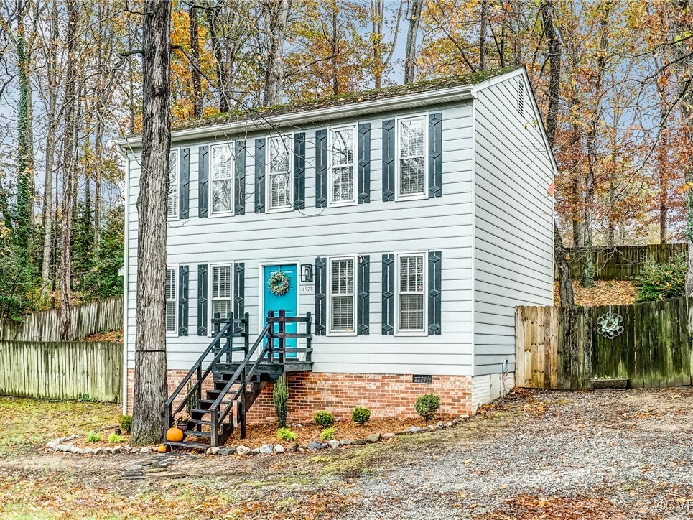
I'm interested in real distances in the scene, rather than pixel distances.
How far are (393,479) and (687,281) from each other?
10949 mm

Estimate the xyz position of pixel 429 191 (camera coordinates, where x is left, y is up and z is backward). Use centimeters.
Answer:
(-150, 125, -1248)

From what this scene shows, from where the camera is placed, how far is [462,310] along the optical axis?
12.1 metres

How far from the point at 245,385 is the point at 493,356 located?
15.5 ft

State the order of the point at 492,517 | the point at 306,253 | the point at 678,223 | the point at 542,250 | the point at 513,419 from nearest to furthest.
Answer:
1. the point at 492,517
2. the point at 513,419
3. the point at 306,253
4. the point at 542,250
5. the point at 678,223

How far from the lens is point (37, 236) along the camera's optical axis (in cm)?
2760

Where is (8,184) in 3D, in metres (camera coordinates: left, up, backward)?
(12.87, 2.86, -25.99)

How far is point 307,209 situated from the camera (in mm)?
13588

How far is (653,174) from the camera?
10.3 meters

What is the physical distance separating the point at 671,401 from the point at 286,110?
9.00 m

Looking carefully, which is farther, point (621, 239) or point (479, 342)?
point (621, 239)

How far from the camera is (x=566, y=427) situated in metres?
10.5

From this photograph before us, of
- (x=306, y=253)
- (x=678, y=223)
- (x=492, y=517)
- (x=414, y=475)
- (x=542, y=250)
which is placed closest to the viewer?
(x=492, y=517)

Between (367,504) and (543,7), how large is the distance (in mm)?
12085

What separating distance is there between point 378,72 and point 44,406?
19.8 meters

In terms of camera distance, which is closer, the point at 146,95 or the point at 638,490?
the point at 638,490

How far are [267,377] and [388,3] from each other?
21.5 meters

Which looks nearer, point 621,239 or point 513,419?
point 513,419

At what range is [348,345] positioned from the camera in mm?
12899

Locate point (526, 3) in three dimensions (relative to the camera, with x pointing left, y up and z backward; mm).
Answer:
(-5837, 8292, -22222)

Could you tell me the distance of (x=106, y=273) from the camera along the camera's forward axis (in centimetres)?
2567

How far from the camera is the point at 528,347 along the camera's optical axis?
14.5 m

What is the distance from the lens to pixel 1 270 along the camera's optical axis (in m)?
23.3
